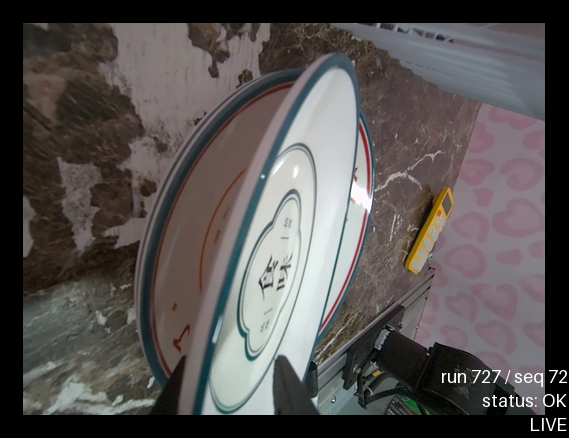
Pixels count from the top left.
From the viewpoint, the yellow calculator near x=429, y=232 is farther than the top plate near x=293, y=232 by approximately 360 millimeters.
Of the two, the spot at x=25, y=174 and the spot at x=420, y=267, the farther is the spot at x=420, y=267.
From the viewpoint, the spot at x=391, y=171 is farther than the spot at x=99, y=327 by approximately 225 millimeters.
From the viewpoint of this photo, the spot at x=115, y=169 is 100 millimeters away.
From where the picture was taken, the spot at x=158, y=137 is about 111 millimeters away.
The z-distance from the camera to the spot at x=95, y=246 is 101 millimeters.
